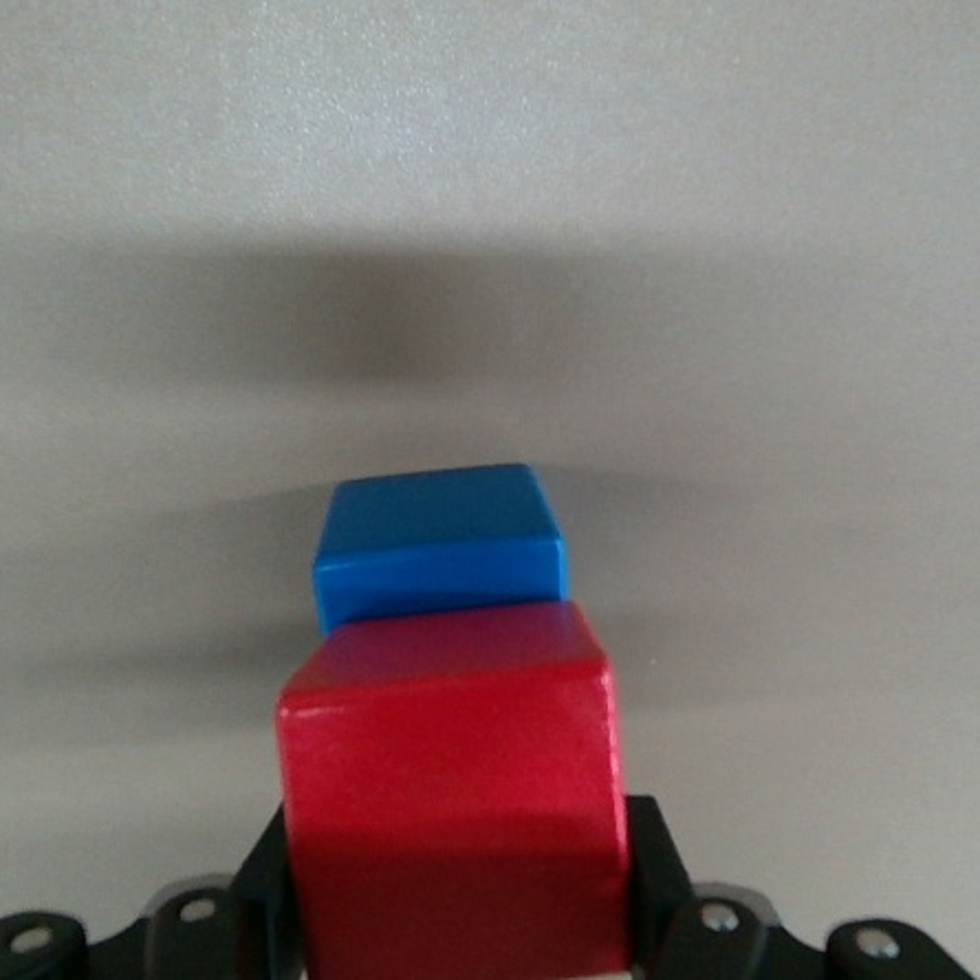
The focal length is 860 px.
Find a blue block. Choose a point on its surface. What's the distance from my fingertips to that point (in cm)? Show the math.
Where the fingertips would meet: pixel (480, 835), depth ≈ 16.4 cm
Blue block: pixel (437, 547), depth ≈ 16.8 cm
Forward = object depth − fingertip depth = 16.8 − 16.4 = 0.4 cm
Right of the fingertips ≈ -0.9 cm
Down from the fingertips ≈ -5.6 cm
Total distance = √(forward² + right² + down²) = √(0.4² + (-0.9)² + (-5.6)²) = 5.7 cm
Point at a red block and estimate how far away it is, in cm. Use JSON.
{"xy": [454, 820], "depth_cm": 12.7}
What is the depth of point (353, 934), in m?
0.13
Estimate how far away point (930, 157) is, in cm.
19.7
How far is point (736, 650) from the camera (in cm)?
23.8
